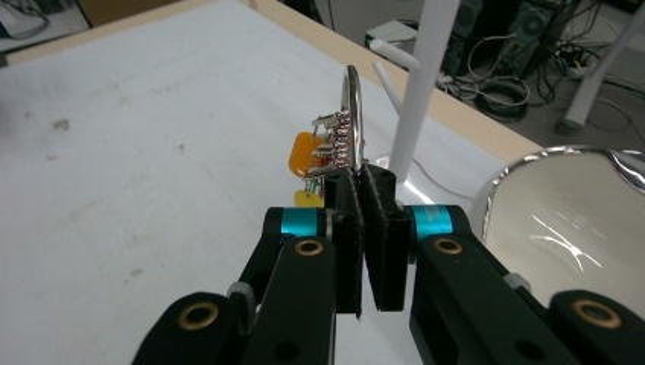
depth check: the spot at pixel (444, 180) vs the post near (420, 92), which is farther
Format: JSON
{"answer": "spot at pixel (444, 180)"}
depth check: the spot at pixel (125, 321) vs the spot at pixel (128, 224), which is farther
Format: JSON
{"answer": "spot at pixel (128, 224)"}
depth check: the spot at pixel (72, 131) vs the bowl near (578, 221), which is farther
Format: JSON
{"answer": "spot at pixel (72, 131)"}
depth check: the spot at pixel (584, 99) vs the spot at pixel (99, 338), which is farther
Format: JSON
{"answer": "spot at pixel (584, 99)"}
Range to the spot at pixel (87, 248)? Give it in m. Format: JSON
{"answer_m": 0.283}
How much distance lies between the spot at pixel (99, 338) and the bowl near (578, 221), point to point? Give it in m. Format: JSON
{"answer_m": 0.359}
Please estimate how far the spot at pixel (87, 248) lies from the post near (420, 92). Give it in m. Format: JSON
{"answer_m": 0.303}
